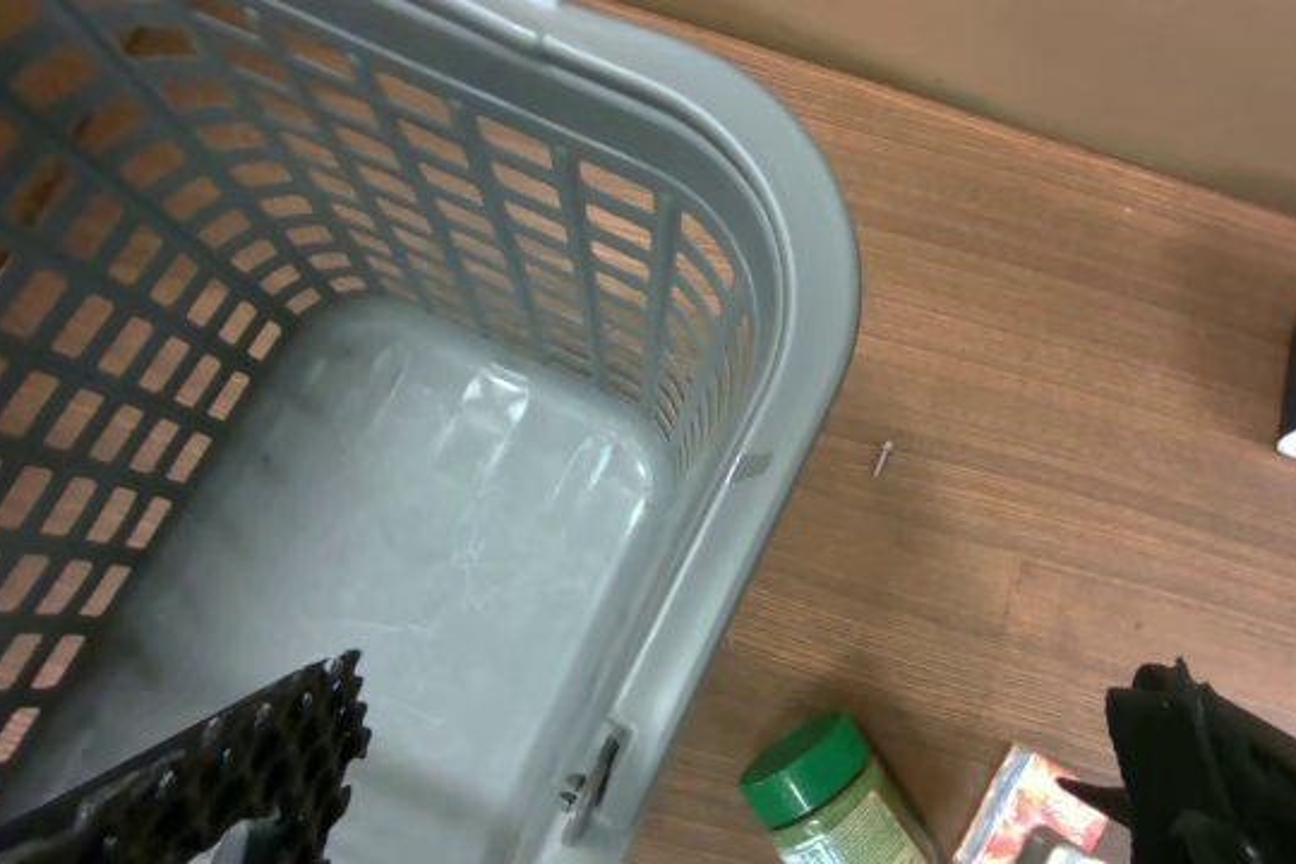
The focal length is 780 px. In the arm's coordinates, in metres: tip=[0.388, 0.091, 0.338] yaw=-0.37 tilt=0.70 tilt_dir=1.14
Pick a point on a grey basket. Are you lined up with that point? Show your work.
Grey basket: at (258, 164)
Going straight down, the gripper lands at: (712, 676)
Gap right in the picture ≈ -0.193 m
Gap up in the picture ≈ 0.199 m
Picture right, in the arm's axes = (cos(yaw), sin(yaw)) = (cos(-0.37), sin(-0.37)) = (0.932, -0.362)
Picture up, in the arm's axes = (-sin(yaw), cos(yaw)) = (0.362, 0.932)
Move = gap right · picture right + gap up · picture up = -0.193 · (0.932, -0.362) + 0.199 · (0.362, 0.932) = (-0.108, 0.255) m
Target = tip + move = (0.388, 0.091) + (-0.108, 0.255) = (0.280, 0.346) m
Length of the move = √((-0.108)² + 0.255²) = 0.277 m
Lined up (within 0.02 m)? 0.277 ≥ 0.02, so no
